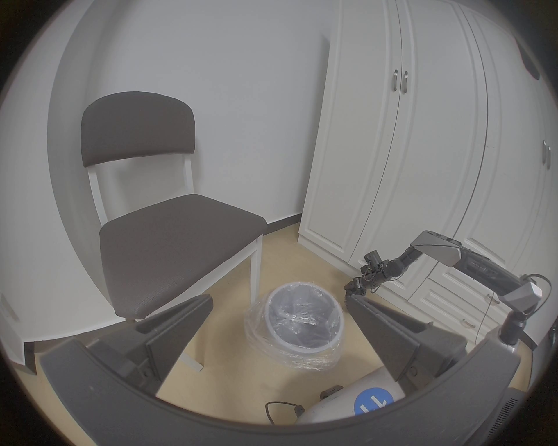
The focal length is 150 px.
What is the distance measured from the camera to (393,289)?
64.1 cm

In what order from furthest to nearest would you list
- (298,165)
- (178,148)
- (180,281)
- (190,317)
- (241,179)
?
(298,165), (241,179), (178,148), (180,281), (190,317)

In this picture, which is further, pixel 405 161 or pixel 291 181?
pixel 291 181

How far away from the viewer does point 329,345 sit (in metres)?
0.30

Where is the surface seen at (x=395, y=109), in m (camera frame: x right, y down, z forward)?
(0.498, -0.494, 0.444)

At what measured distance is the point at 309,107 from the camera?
88.6 centimetres

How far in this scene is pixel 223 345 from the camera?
1.450ft

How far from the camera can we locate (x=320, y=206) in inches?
34.73

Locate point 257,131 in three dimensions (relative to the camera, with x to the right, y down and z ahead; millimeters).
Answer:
(-120, -498, 735)

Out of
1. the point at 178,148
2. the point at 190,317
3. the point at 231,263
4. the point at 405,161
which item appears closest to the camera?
the point at 190,317

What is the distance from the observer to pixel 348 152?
2.203 ft

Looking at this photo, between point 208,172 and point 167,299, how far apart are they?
0.63 metres

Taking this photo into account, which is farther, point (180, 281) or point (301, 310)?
point (301, 310)

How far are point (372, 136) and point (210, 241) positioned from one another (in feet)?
2.51

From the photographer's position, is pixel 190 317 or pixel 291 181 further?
pixel 291 181

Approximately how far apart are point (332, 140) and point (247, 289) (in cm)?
88.1

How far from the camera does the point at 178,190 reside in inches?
23.36

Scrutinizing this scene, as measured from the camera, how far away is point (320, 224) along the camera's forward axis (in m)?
0.92

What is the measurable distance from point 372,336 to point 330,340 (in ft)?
1.19

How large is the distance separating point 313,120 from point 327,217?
29.02 inches

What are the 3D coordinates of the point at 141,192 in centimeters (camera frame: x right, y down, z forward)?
(-56.4, -13.0, 47.9)

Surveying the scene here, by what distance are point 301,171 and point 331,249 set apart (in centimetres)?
64.1

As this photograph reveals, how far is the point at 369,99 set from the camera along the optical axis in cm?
50.3
